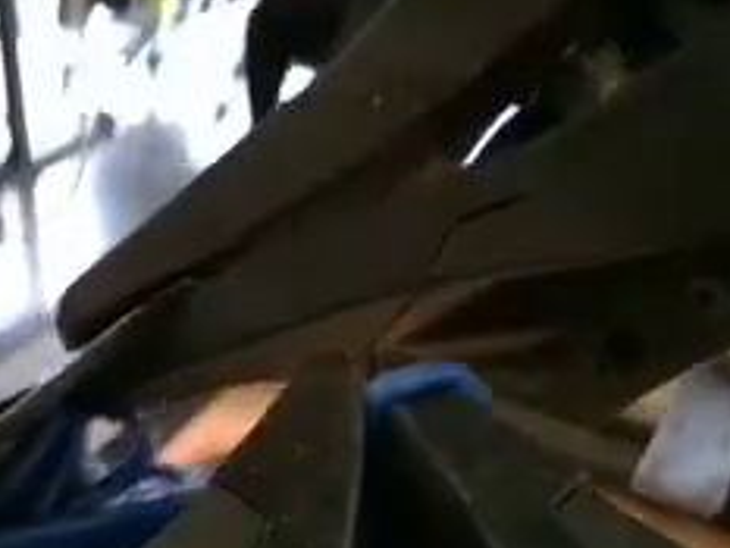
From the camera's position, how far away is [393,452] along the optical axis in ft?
0.282

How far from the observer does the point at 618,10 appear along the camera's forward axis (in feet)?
0.405

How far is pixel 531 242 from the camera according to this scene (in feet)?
0.407

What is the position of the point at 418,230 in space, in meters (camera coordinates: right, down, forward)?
(0.006, -0.005, 0.124)

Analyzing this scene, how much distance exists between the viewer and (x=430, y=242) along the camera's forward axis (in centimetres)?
12.4

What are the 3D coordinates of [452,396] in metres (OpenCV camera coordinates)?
(0.007, 0.011, 0.093)

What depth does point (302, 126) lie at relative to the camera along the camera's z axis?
11.5cm

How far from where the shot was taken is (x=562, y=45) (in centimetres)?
12.3

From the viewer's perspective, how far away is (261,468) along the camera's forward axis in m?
0.076

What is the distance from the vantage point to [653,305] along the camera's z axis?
0.437ft

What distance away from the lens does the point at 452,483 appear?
7.4cm

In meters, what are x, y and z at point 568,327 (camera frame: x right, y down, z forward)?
(0.026, 0.007, 0.137)
